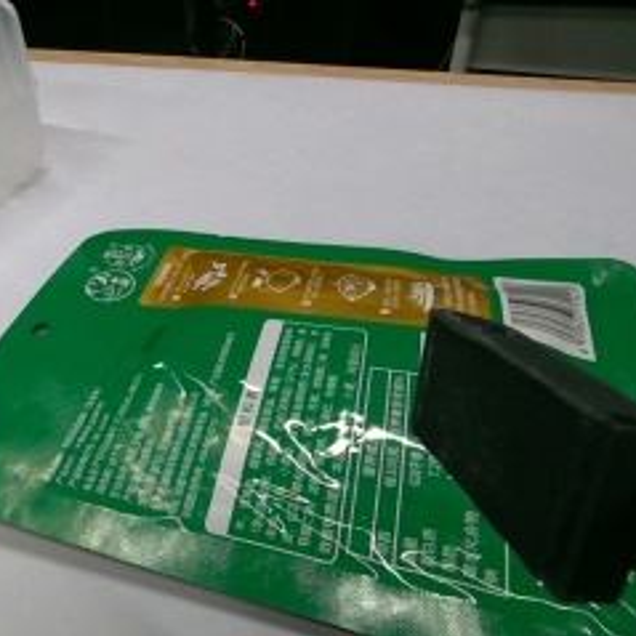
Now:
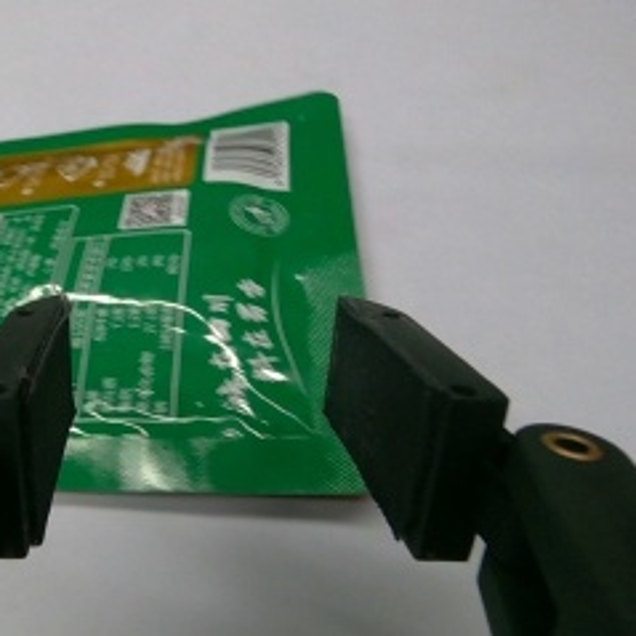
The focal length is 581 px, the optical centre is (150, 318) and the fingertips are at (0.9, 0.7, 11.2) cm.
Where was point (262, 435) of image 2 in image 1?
[616, 635]
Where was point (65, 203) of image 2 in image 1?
[351, 324]
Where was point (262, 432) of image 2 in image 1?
[616, 633]
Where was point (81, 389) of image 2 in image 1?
[396, 534]
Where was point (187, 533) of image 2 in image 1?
out of view
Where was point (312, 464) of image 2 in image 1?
out of view
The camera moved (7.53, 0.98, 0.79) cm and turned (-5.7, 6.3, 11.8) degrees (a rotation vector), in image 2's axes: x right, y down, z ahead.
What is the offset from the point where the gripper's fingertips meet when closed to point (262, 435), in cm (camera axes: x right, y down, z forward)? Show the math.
Match in image 1: (616, 635)
Lens distortion: small
Corrected for the turn = (616, 635) rotated by (5.7, -6.3, -11.8) degrees = (546, 460)
Parallax in x = 546 - 262 = 284 px
Pixels from centre = 546 - 150 = 396 px
Depth = (focal length * move right - pixels from centre * move ahead) / parallax = (581 * 7.53 - 396 * 0.79) / 284 = (4374.93 - 312.84) / 284 = 4062.09 / 284 = 14.3 cm
Right of the camera = (x - centre x) * depth / focal length = (262 - 150) * 14.3 / 581 = 2.8 cm
Down from the camera = (y - centre y) * depth / focal length = (435 - 318) * 14.3 / 581 = 2.9 cm
Offset = (right, down, depth) - fingertips = (2.8, 2.9, 14.3) - (0.9, 0.7, 11.2) = (1.9, 2.2, 3.1) cm
Between the fingers? no
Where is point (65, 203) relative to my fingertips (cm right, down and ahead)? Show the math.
Match in image 1: (351, 324)
Lens distortion: small
Corrected for the turn = (351, 324) rotated by (5.7, -6.3, -11.8) degrees = (275, 233)
Parallax in x = 275 - 65 = 210 px
Pixels from centre = 275 - 150 = 125 px
Depth = (focal length * move right - pixels from centre * move ahead) / parallax = (581 * 7.53 - 125 * 0.79) / 210 = (4374.93 - 98.75) / 210 = 4276.18 / 210 = 20.4 cm
Right of the camera = (x - centre x) * depth / focal length = (65 - 150) * 20.4 / 581 = -3.0 cm
Down from the camera = (y - centre y) * depth / focal length = (203 - 318) * 20.4 / 581 = -4.0 cm
Offset = (right, down, depth) - fingertips = (-3.0, -4.0, 20.4) - (0.9, 0.7, 11.2) = (-3.9, -4.7, 9.2) cm
Between the fingers? no
